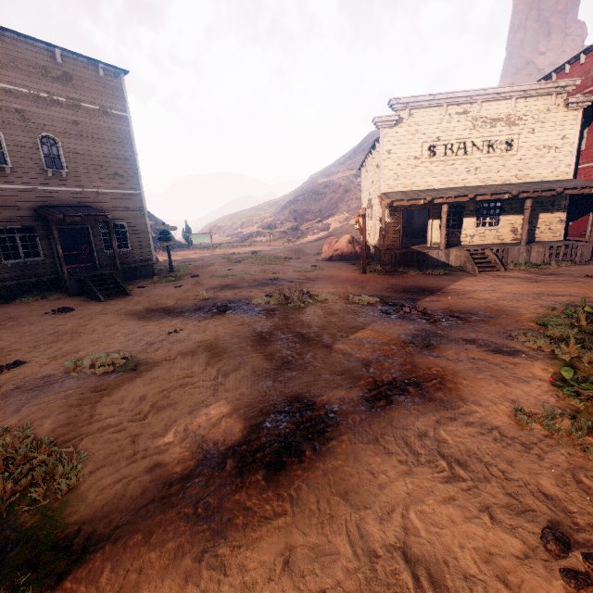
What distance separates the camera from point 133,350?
7.14 metres

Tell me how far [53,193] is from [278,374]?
15.2 meters

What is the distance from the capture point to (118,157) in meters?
16.0

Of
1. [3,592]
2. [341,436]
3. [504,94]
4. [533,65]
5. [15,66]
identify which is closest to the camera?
[3,592]

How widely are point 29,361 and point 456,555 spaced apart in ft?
29.2

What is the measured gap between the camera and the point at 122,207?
647 inches

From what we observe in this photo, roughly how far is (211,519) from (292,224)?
5235 centimetres

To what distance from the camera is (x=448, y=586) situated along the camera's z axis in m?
2.36

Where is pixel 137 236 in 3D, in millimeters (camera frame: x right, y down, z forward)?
(-9220, -3468, 17203)

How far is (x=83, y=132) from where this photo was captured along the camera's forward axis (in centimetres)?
1468

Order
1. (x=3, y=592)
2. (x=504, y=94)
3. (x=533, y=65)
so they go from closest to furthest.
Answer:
(x=3, y=592), (x=504, y=94), (x=533, y=65)

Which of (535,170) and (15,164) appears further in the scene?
(535,170)

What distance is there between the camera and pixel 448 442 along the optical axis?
384 cm

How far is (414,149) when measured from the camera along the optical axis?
16.5 m

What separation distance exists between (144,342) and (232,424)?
445 centimetres

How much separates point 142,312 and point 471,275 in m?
14.0

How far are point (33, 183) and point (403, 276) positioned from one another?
17.6 m

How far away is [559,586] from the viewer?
2.30m

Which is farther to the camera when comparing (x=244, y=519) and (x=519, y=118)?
(x=519, y=118)

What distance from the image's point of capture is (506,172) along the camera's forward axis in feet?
53.3

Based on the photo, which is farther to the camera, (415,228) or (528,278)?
(415,228)

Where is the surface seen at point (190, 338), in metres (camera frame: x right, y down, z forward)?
(-2.78, 1.10, 7.77)

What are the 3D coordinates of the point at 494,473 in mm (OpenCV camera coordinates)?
(2211, 1983, 3314)
